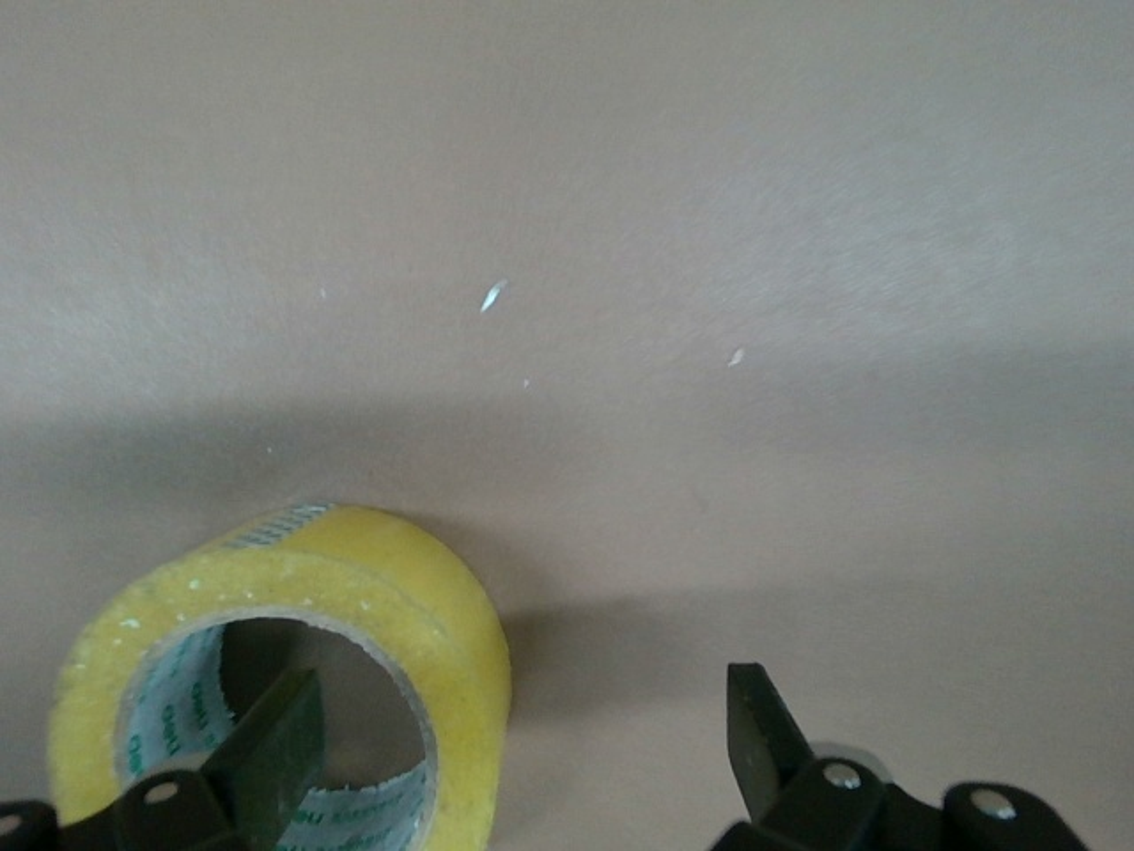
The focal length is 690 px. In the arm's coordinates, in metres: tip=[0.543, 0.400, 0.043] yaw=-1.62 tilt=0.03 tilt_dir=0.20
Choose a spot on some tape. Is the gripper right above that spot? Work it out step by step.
Tape: pixel (351, 571)
Going straight down, the gripper lands at: (533, 624)
Error right in the image ≈ -0.037 m
Error up in the image ≈ 0.029 m
Image right, in the arm's axes = (cos(yaw), sin(yaw)) = (cos(-1.62), sin(-1.62)) = (-0.049, -0.999)
Image up, in the arm's axes = (-sin(yaw), cos(yaw)) = (0.999, -0.049)
Move = error right × image right + error up × image up = -0.037 × (-0.049, -0.999) + 0.029 × (0.999, -0.049) = (0.031, 0.036) m
Target = tip + move = (0.543, 0.400) + (0.031, 0.036) = (0.574, 0.436) m
Length of the move = √(0.031² + 0.036²) = 0.048 m
Lined up (within 0.02 m)? 0.048 ≥ 0.02, so no
